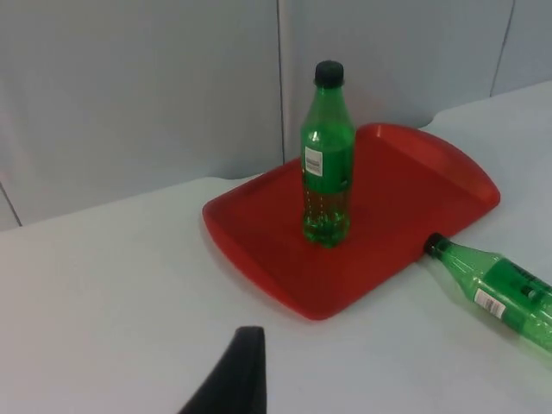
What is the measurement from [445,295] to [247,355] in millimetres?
577

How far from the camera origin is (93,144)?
70.3cm

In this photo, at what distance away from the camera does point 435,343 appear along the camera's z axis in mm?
580

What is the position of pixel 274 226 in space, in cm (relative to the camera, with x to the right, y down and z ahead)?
(-0.6, 1.4, 71.9)

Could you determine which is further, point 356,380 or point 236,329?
point 236,329

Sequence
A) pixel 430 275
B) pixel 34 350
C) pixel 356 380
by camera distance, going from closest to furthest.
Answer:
pixel 356 380
pixel 34 350
pixel 430 275

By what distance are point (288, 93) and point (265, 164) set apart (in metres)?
0.124

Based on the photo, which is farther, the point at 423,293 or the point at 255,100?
the point at 255,100

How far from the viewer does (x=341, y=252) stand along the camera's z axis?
680 millimetres

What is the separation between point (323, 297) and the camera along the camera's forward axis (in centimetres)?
62.6

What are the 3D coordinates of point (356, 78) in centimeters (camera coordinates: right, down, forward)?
(11.7, -21.0, 80.6)

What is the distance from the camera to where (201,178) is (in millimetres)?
807

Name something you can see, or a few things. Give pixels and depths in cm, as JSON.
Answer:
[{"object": "red tray", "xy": [405, 195], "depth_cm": 76.0}, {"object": "green bottle", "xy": [328, 164], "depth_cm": 58.8}]

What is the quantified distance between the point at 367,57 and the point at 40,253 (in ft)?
1.759

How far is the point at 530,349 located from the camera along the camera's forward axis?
571mm

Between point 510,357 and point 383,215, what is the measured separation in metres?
0.245

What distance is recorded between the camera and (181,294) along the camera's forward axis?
0.641 meters

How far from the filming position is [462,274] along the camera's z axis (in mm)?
604
